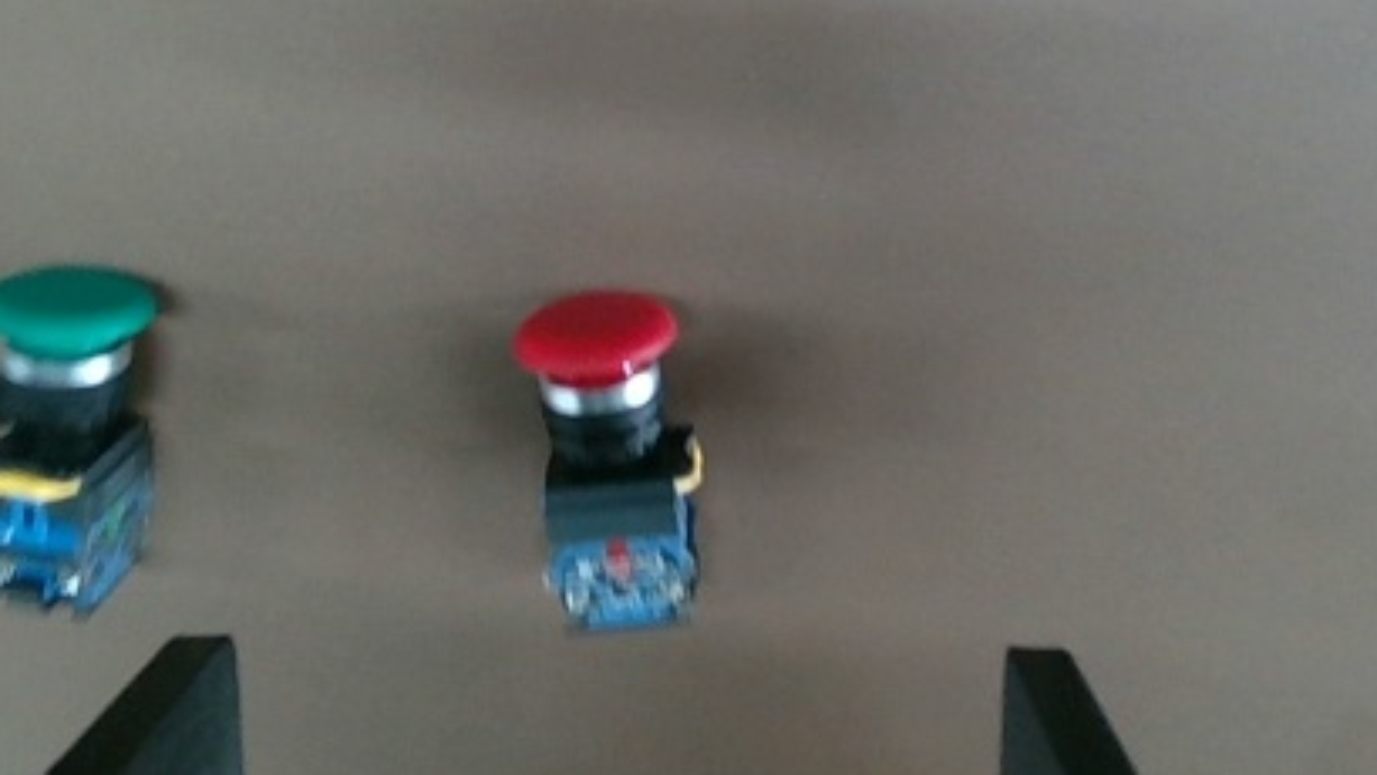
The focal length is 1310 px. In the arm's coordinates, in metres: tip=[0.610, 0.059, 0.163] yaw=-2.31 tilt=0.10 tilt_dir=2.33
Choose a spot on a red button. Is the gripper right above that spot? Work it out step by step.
Red button: at (600, 335)
Going straight down, the gripper lands at: (671, 321)
Offset right in the image ≈ -0.016 m
Offset up in the image ≈ -0.001 m
Image right, in the arm's axes = (cos(yaw), sin(yaw)) = (cos(-2.31), sin(-2.31)) = (-0.674, -0.739)
Image up, in the arm's axes = (-sin(yaw), cos(yaw)) = (0.739, -0.674)
Move = offset right · image right + offset up · image up = -0.016 · (-0.674, -0.739) + (-0.001) · (0.739, -0.674) = (0.010, 0.012) m
Target = tip + move = (0.610, 0.059) + (0.010, 0.012) = (0.620, 0.071) m
Distance to move = √(0.010² + 0.012²) = 0.016 m
Lined up (within 0.02 m)? 0.016 < 0.02, so yes
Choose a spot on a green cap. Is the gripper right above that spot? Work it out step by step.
Green cap: at (62, 315)
Going straight down, the gripper lands at: (671, 321)
Offset right in the image ≈ -0.138 m
Offset up in the image ≈ 0.006 m
Image right, in the arm's axes = (cos(yaw), sin(yaw)) = (cos(-2.31), sin(-2.31)) = (-0.674, -0.739)
Image up, in the arm's axes = (-sin(yaw), cos(yaw)) = (0.739, -0.674)
Move = offset right · image right + offset up · image up = -0.138 · (-0.674, -0.739) + 0.006 · (0.739, -0.674) = (0.097, 0.098) m
Target = tip + move = (0.610, 0.059) + (0.097, 0.098) = (0.707, 0.157) m
Distance to move = √(0.097² + 0.098²) = 0.138 m
Lined up (within 0.02 m)? 0.138 ≥ 0.02, so no
